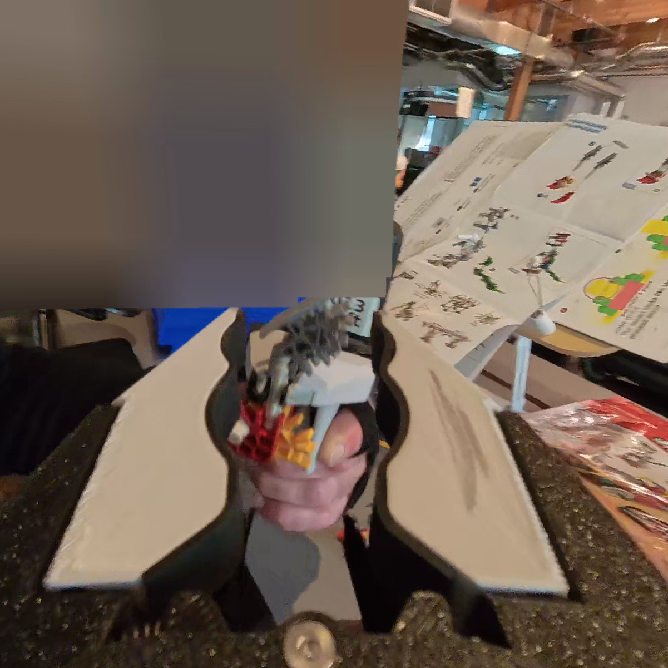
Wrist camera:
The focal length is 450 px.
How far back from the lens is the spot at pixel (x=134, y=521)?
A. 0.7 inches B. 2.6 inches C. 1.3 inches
B
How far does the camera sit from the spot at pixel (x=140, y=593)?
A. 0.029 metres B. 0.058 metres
B
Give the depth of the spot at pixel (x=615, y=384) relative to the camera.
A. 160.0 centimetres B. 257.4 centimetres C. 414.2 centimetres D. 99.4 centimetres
A
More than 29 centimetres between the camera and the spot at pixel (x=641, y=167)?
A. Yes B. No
A
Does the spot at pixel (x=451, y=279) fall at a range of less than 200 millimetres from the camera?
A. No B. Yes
A
